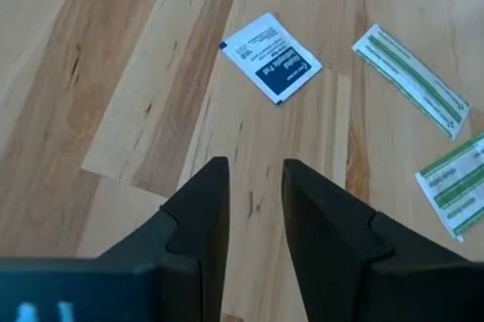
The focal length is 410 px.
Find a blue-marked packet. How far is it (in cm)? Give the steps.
Location: (263, 50)
Opposite edges: (242, 28), (300, 87)
Size in the image = √((300 - 242)² + (87 - 28)²) = 83 px
Actual size ≈ 5.1 cm
Distance = focal length · actual size / size in the image = 410 · 5.1 / 83 = 25.2 cm
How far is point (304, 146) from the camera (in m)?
0.224
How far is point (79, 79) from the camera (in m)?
0.200
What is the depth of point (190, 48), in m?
0.231
